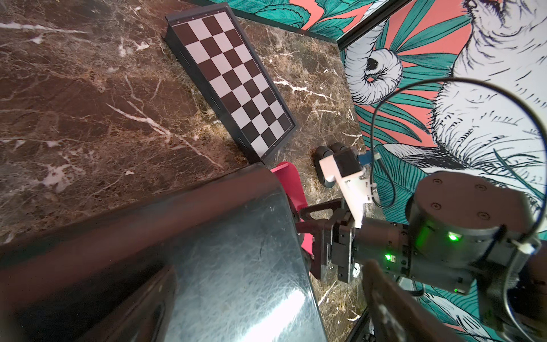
- wrist-cam TCP alignment to the chessboard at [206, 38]: left 4 inches, up 5 inches
